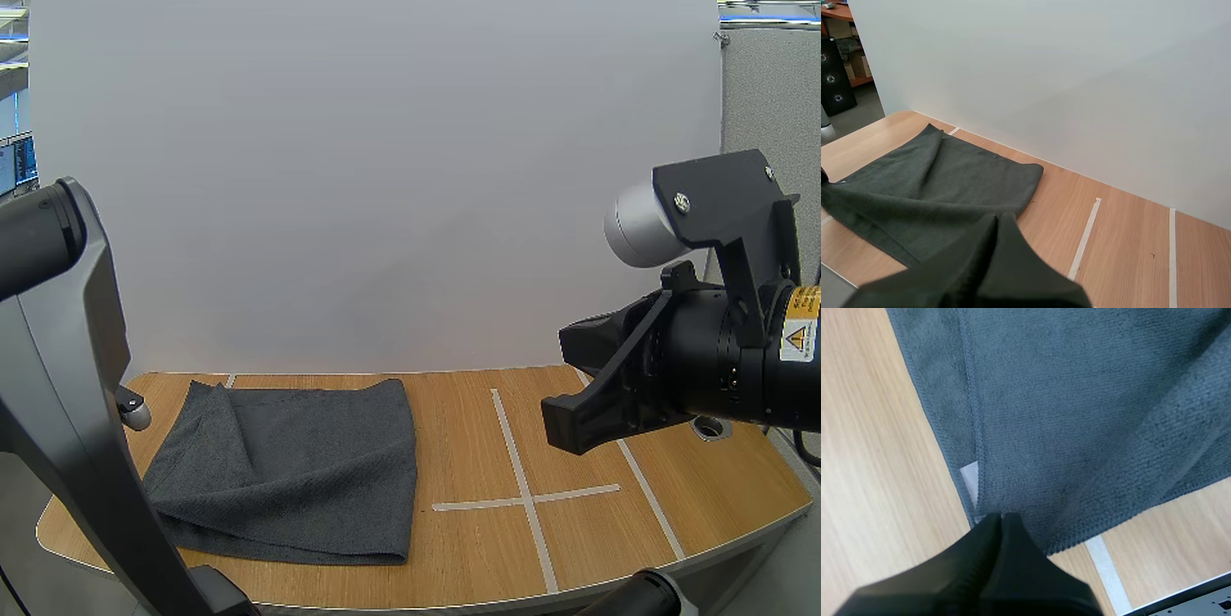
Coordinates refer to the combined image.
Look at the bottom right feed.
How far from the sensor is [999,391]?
6.64 inches

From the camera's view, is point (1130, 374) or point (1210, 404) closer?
point (1210, 404)

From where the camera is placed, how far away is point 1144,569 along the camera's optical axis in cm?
16.7

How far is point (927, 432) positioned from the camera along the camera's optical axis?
0.17m

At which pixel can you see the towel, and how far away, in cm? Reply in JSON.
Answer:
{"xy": [1077, 404], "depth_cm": 16.7}

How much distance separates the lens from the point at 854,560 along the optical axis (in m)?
0.18

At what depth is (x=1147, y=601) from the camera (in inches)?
6.55

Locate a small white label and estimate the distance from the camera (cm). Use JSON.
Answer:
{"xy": [970, 480], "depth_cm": 17.2}

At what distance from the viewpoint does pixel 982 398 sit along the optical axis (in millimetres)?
170

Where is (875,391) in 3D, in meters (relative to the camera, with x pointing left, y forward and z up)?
(0.111, 0.177, 0.049)

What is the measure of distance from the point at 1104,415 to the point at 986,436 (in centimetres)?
8.0

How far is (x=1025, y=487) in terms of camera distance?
16.5 cm

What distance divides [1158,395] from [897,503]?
0.642 feet

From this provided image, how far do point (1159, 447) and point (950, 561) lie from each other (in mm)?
123

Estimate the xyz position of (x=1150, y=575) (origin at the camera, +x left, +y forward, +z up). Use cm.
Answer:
(-8.1, 16.7, -7.8)

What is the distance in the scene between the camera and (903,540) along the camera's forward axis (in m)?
0.18

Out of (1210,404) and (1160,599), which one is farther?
(1160,599)

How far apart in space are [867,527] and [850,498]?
0.082 feet
